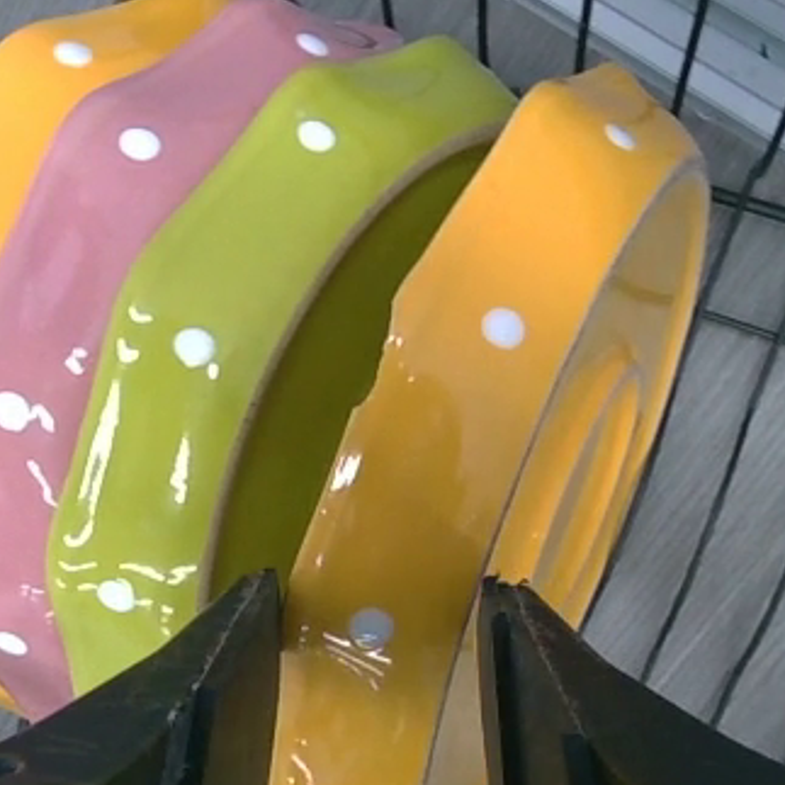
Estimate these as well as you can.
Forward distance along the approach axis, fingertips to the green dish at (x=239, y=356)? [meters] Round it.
0.03 m
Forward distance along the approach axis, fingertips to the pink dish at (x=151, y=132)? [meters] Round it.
0.07 m
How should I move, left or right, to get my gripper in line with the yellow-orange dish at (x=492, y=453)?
right
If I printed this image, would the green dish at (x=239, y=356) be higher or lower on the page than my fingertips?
higher
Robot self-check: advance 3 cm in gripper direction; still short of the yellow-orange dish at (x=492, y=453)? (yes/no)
no
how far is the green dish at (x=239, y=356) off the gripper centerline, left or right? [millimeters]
left: 24 mm
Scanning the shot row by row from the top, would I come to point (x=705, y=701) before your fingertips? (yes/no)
no
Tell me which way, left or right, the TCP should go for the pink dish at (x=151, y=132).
left
